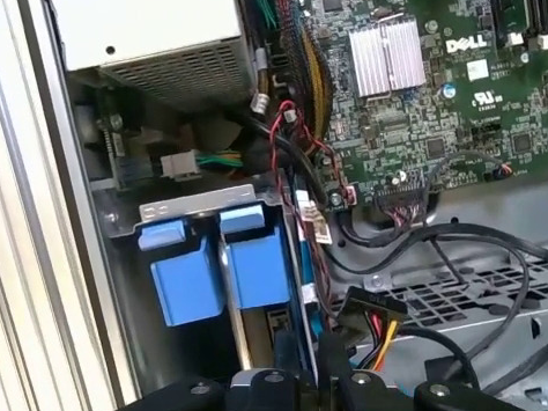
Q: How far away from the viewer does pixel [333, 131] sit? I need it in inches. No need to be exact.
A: Relative to the camera, pixel [333, 131] sits at a depth of 12 inches.
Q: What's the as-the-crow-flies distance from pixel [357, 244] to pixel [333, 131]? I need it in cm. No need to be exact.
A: Taking depth into account, pixel [357, 244] and pixel [333, 131] are 8 centimeters apart.
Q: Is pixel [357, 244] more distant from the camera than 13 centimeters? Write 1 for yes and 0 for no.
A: 1
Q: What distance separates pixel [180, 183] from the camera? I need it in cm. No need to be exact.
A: Seen from the camera, pixel [180, 183] lies at a depth of 23 centimeters.
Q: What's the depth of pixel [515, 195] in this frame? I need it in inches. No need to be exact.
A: The range from the camera to pixel [515, 195] is 13 inches.
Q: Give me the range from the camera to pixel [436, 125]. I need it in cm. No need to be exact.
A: The range from the camera to pixel [436, 125] is 31 centimeters.
